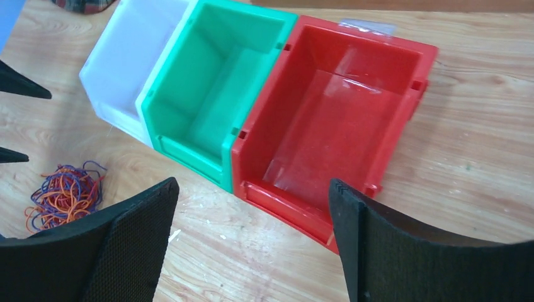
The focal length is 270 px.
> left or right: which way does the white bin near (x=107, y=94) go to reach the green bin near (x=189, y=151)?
Right
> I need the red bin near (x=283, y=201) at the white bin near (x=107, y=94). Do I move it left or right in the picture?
Left
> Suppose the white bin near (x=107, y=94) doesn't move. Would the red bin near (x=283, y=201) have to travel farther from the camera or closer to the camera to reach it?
Farther
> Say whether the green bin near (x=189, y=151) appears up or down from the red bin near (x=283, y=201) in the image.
Up
